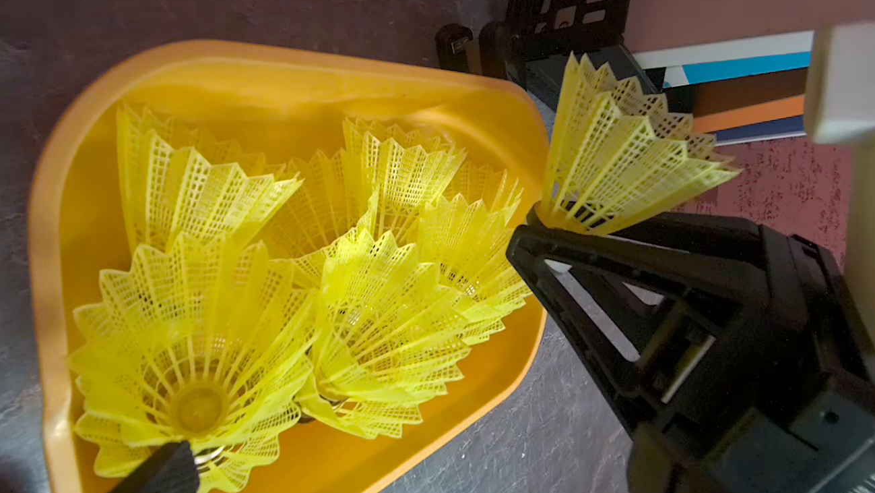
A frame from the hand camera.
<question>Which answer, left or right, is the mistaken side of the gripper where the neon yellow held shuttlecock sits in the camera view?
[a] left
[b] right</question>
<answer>a</answer>
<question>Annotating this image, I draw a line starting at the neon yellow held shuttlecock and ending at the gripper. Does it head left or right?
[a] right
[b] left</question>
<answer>b</answer>
